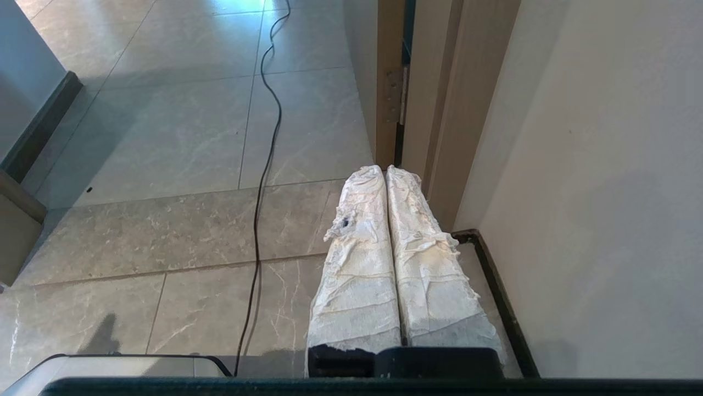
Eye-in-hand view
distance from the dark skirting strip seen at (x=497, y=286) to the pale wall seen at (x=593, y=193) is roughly 37 cm
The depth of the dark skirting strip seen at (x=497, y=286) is 81 cm.
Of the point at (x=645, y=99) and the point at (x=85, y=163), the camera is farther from the point at (x=85, y=163).
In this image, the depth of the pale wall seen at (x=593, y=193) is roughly 50 cm.
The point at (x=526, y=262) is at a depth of 70 cm.
